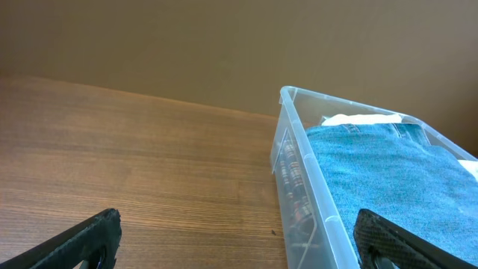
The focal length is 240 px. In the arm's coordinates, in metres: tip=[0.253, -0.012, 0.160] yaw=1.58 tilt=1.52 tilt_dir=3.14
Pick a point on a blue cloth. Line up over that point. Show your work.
Blue cloth: at (396, 175)
Spot straight below the gripper: below the image
Error right in the image ~ 0.166 m
Error up in the image ~ 0.121 m
Image right, in the arm's axes = (cos(yaw), sin(yaw)) = (cos(1.58), sin(1.58)) = (-0.009, 1.000)
Image up, in the arm's axes = (-sin(yaw), cos(yaw)) = (-1.000, -0.009)
Move = error right * image right + error up * image up = 0.166 * (-0.009, 1.000) + 0.121 * (-1.000, -0.009) = (-0.122, 0.165) m
Target = tip + move = (0.253, -0.012) + (-0.122, 0.165) = (0.131, 0.153) m
Distance to move = sqrt((-0.122)**2 + 0.165**2) = 0.205 m
Already lined up (within 0.02 m)? 0.205 >= 0.02, so no
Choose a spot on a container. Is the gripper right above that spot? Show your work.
Container: at (311, 105)
Spot straight below the gripper: below the image
Error right in the image ~ 0.150 m
Error up in the image ~ 0.357 m
Image right, in the arm's axes = (cos(yaw), sin(yaw)) = (cos(1.58), sin(1.58)) = (-0.009, 1.000)
Image up, in the arm's axes = (-sin(yaw), cos(yaw)) = (-1.000, -0.009)
Move = error right * image right + error up * image up = 0.150 * (-0.009, 1.000) + 0.357 * (-1.000, -0.009) = (-0.358, 0.147) m
Target = tip + move = (0.253, -0.012) + (-0.358, 0.147) = (-0.105, 0.135) m
Distance to move = sqrt((-0.358)**2 + 0.147**2) = 0.387 m
Lined up (within 0.02 m)? 0.387 >= 0.02, so no
